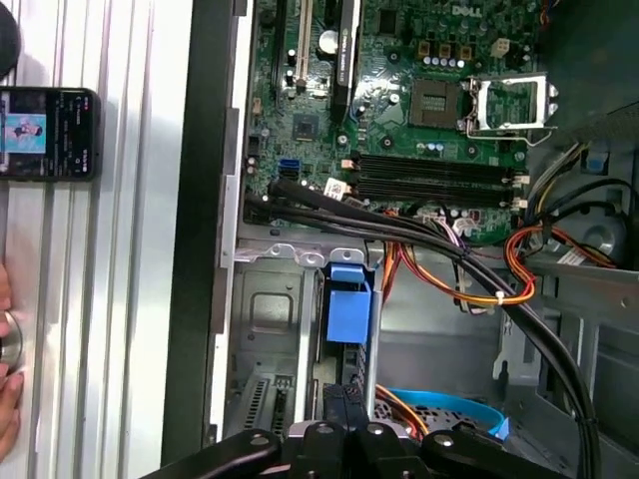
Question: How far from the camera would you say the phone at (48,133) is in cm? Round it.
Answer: 33 cm

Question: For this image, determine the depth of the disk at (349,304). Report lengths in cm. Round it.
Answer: 20 cm

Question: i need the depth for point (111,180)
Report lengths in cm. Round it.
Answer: 35 cm

